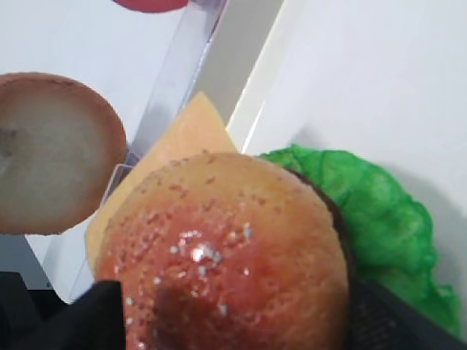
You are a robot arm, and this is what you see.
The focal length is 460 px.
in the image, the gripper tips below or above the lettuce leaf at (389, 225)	below
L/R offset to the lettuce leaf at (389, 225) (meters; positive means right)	0.049
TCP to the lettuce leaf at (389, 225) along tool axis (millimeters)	32
